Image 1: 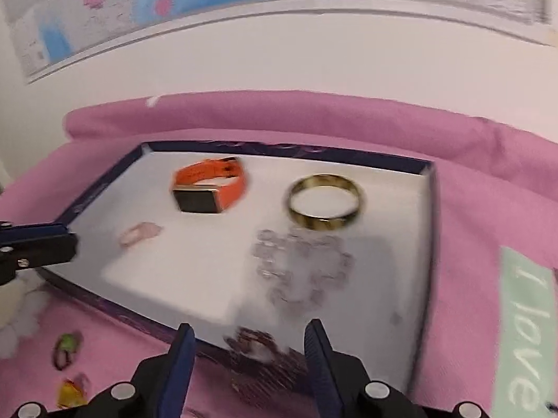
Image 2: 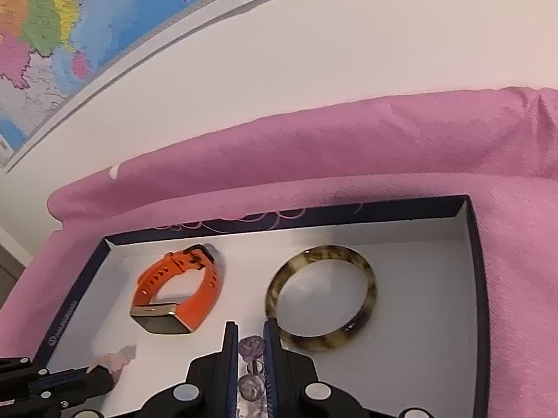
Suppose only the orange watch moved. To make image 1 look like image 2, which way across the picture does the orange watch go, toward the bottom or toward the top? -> toward the bottom
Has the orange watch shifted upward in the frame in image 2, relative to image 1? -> no
